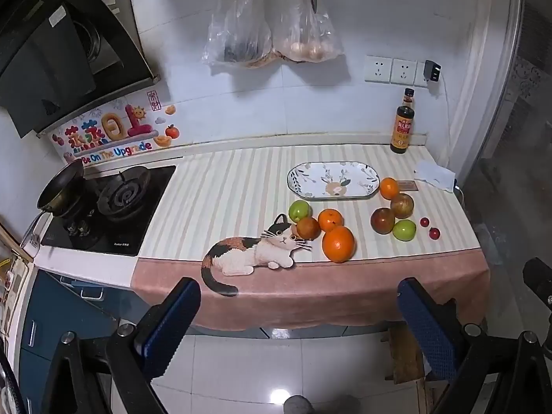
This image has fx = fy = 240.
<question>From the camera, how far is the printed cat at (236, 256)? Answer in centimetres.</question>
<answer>56.3 cm</answer>
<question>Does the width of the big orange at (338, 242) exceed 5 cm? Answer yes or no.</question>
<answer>yes</answer>
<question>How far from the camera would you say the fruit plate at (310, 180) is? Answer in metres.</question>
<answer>0.716 m</answer>
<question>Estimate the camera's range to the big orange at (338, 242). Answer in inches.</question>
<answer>20.0 in</answer>
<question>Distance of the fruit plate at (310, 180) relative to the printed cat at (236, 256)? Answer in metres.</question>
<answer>0.313 m</answer>
